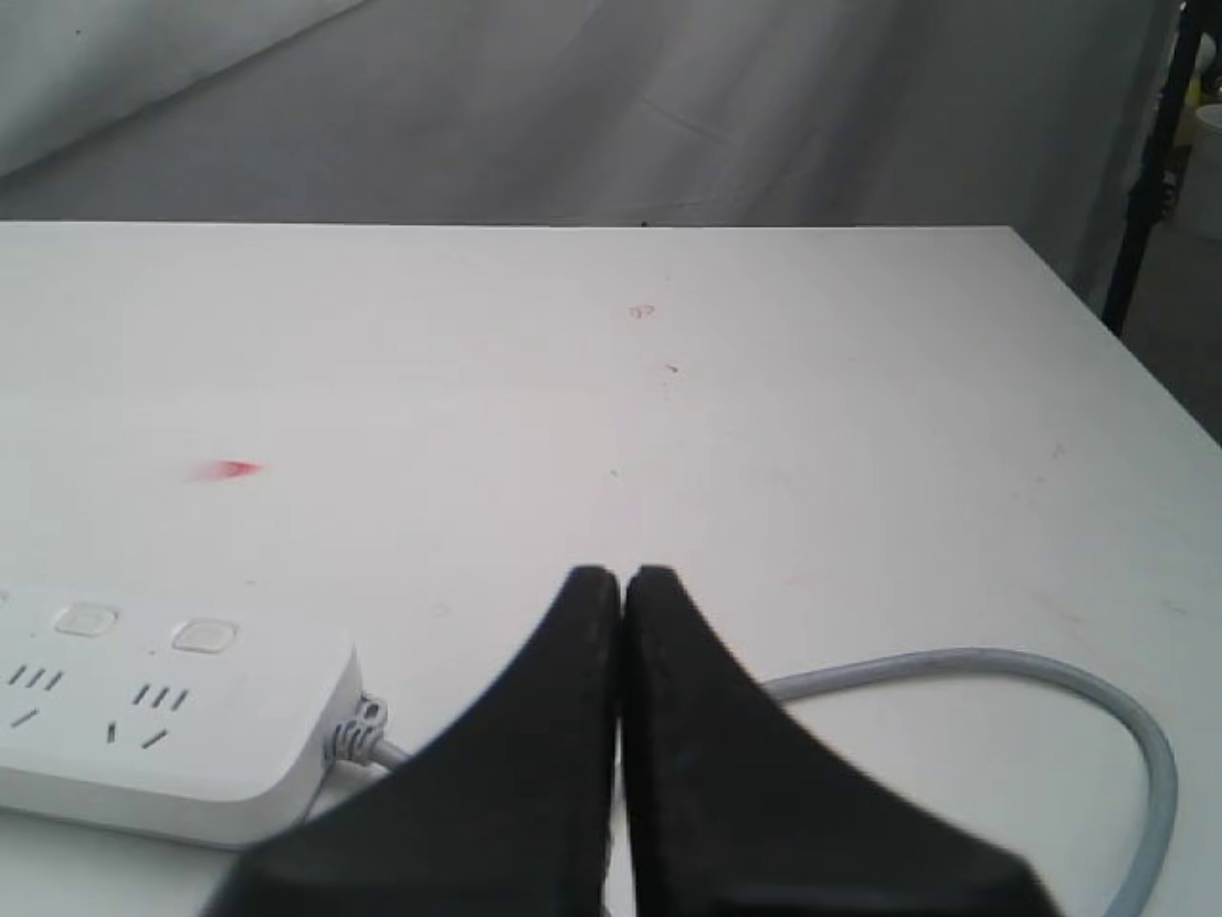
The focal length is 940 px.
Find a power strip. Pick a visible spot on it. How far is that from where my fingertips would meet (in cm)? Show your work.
Where the fingertips would meet: at (620, 681), depth ≈ 12.0 cm
Power strip: at (151, 715), depth ≈ 28.8 cm
Forward = object depth − fingertip depth = 28.8 − 12.0 = 16.8 cm
Right of the fingertips ≈ -14.0 cm
Down from the fingertips ≈ 5.7 cm
Total distance = √(forward² + right² + down²) = √(16.8² + (-14.0)² + 5.7²) = 22.6 cm
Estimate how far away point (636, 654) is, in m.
0.094
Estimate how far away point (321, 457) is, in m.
0.447
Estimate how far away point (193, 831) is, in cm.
27.9
